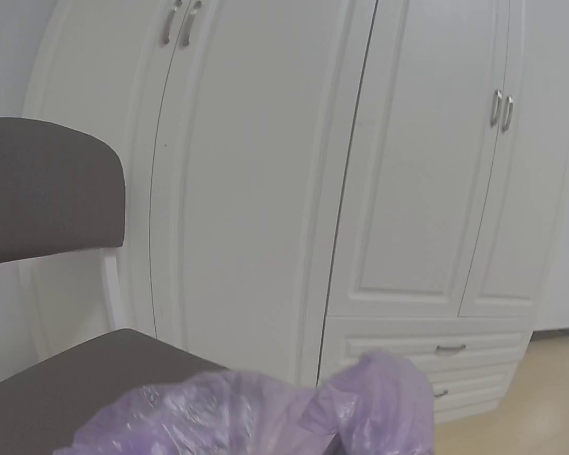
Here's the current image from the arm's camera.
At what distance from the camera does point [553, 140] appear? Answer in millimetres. roughly 575 millimetres
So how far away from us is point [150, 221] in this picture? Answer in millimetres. roughly 577 millimetres
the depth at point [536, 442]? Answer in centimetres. roughly 46.9 centimetres
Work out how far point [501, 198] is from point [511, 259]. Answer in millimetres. roughly 200 millimetres
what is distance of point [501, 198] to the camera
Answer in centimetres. roughly 59.5 centimetres
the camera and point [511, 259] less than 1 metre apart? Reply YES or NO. YES
